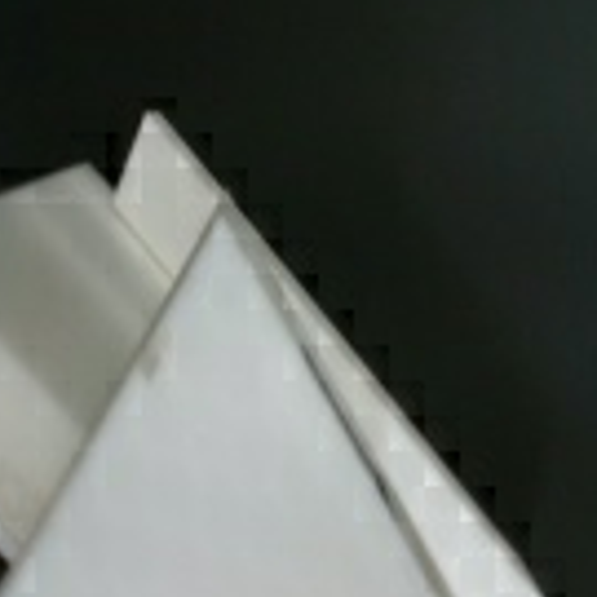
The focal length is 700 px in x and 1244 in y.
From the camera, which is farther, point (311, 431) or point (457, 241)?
point (457, 241)

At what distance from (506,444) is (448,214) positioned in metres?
0.055

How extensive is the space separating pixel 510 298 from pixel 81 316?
166 mm

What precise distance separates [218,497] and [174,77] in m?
0.169

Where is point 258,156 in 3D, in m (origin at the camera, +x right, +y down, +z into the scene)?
(-0.014, -0.029, 0.253)

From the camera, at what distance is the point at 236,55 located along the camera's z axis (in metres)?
0.249

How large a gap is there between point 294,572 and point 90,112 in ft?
0.590

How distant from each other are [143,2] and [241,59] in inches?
1.40

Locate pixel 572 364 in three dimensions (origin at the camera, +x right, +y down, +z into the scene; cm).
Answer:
(10.4, 1.4, 26.6)

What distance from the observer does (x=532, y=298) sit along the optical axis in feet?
0.863

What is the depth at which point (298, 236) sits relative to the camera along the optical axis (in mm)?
256

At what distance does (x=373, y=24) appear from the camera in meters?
0.251

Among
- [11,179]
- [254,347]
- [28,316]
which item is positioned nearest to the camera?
[254,347]

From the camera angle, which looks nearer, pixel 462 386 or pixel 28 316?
pixel 28 316

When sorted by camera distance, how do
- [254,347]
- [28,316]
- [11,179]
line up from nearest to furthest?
[254,347] → [28,316] → [11,179]

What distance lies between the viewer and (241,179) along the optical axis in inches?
9.95

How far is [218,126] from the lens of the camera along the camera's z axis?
251mm

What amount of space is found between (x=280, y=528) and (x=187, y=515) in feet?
0.041

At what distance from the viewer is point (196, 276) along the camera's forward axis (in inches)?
3.59

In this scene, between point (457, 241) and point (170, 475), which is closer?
point (170, 475)

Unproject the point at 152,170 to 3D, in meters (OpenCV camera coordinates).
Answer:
(-0.046, -0.023, 0.223)

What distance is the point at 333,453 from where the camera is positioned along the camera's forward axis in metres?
0.094

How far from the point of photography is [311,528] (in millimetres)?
95
